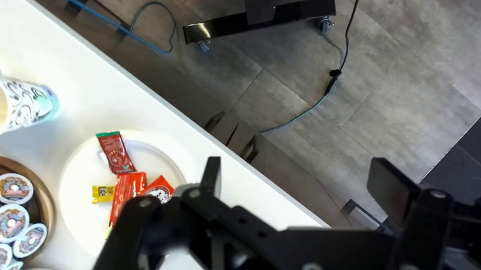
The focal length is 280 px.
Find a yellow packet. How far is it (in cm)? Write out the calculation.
Pixel: (102, 192)
Opposite edges: (92, 195), (113, 195)
Size in the image = 113 − 92 = 21 px
Physical size ≈ 3.4 cm
Distance = focal length × physical size ÷ size in the image = 280 × 3.4 ÷ 21 = 45.3 cm
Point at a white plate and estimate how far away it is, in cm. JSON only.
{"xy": [159, 155], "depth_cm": 43.3}
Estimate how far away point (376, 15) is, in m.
1.193
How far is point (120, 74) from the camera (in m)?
0.429
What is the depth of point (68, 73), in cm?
43.1
